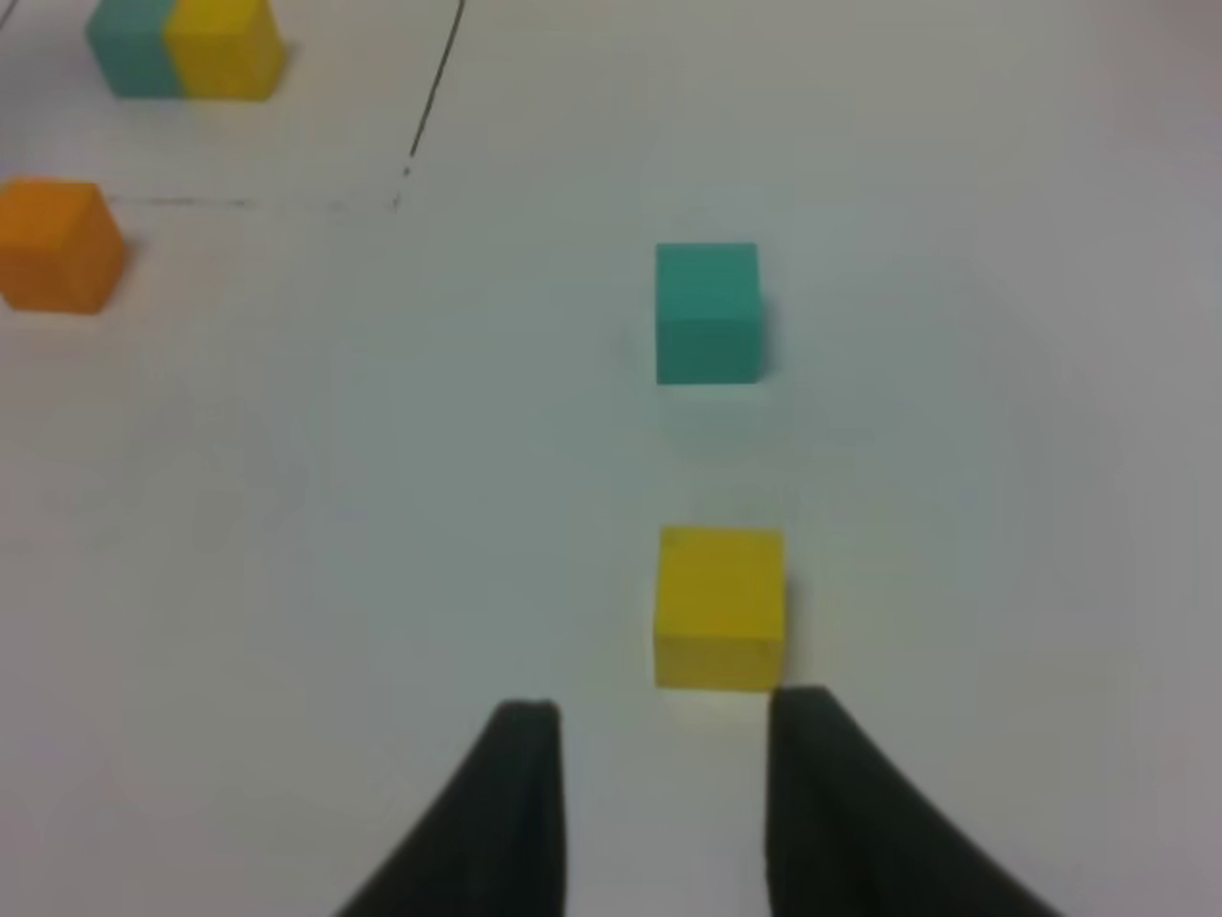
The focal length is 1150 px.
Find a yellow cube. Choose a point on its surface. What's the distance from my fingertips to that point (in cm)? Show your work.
Where the fingertips would meet: pixel (651, 761), depth ≈ 12.0 cm
Yellow cube: pixel (718, 608), depth ≈ 34.2 cm
Forward = object depth - fingertip depth = 34.2 - 12.0 = 22.2 cm
Right of the fingertips ≈ 2.9 cm
Down from the fingertips ≈ 1.2 cm
Straight-line distance = sqrt(forward^2 + right^2 + down^2) = sqrt(22.2^2 + 2.9^2 + 1.2^2) = 22.4 cm
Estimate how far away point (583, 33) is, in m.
0.58
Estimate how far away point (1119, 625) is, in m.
0.37
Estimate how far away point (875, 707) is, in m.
0.35
